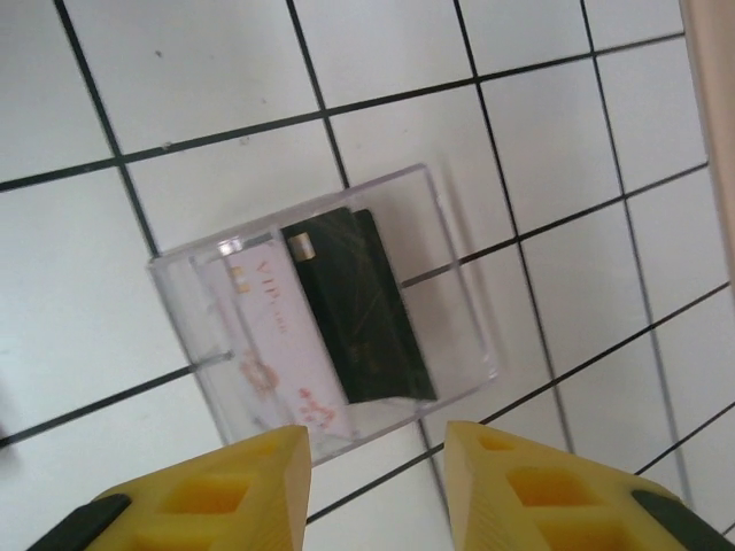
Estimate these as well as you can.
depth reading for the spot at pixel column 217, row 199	0.216 meters
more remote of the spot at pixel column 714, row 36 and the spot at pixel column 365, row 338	the spot at pixel column 714, row 36
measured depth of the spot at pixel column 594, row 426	0.316 meters
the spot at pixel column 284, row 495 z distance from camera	0.070 meters
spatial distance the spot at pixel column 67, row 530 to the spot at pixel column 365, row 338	0.144 meters
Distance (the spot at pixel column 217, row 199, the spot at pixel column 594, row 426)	0.289 meters
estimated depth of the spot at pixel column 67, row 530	0.057 meters
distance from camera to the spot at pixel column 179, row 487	0.068 meters
